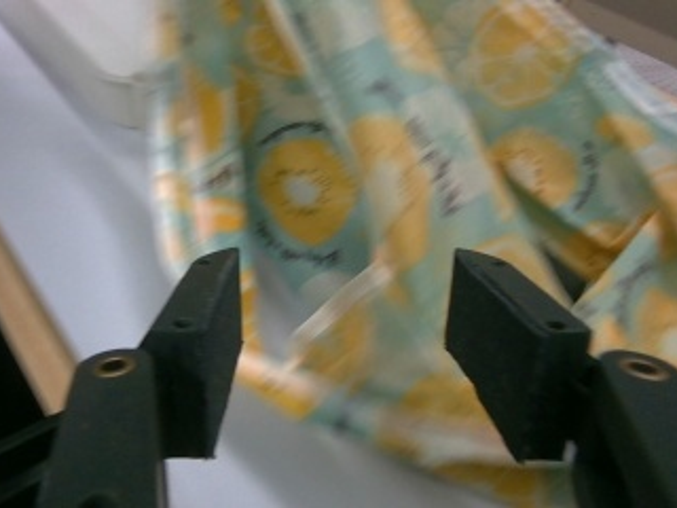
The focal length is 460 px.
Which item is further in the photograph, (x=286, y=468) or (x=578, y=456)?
(x=286, y=468)

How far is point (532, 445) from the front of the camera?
7.7cm

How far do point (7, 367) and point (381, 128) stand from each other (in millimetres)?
291

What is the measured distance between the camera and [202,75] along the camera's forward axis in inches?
7.23

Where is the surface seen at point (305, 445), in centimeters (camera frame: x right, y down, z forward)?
(-1.3, 7.7, 18.4)

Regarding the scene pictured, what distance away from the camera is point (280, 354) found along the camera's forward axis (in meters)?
0.20

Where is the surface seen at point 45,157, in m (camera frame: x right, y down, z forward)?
(-0.171, -0.056, 0.256)

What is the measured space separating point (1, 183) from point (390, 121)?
0.21 metres

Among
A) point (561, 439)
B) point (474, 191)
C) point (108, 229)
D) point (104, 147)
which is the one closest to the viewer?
point (561, 439)

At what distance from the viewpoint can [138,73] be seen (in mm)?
266

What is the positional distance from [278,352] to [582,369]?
0.15 meters

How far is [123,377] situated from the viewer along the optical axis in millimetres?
62

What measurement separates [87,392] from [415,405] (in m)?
0.12

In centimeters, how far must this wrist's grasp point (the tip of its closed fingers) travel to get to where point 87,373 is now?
6.3

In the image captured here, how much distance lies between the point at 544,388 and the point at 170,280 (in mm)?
184

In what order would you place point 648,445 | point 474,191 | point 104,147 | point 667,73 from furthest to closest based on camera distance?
point 667,73 → point 104,147 → point 474,191 → point 648,445

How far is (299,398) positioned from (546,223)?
6.08 inches

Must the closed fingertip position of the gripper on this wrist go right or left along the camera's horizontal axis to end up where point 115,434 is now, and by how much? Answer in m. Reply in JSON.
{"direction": "left", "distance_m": 0.027}

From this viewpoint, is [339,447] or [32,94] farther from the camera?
[32,94]

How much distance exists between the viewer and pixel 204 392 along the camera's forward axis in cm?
7.2

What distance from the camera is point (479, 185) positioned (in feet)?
0.58

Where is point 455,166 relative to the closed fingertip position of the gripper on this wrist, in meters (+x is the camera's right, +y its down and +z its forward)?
(0.043, -0.039, 0.062)

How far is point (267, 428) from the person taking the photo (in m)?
0.19

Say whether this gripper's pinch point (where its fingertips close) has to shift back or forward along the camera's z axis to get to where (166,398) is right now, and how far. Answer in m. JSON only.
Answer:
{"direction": "back", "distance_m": 0.041}

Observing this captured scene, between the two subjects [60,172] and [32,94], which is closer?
[60,172]

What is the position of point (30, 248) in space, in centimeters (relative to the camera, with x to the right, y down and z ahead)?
(-15.4, -0.3, 21.8)

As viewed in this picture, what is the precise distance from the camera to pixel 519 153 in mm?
237
